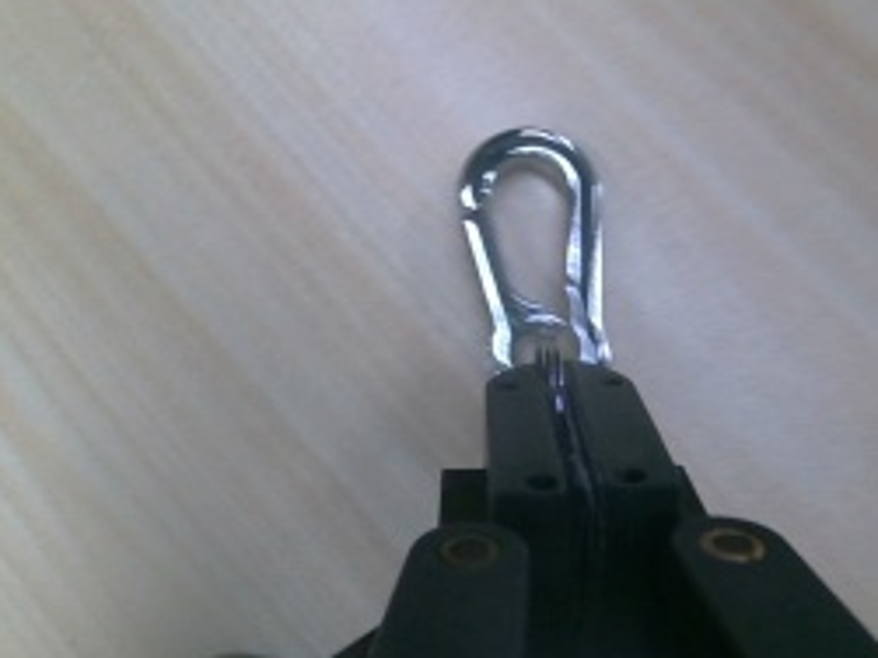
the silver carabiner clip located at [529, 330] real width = 2.2 cm
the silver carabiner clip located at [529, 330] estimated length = 3.9 cm
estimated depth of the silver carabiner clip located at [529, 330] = 13.3 cm
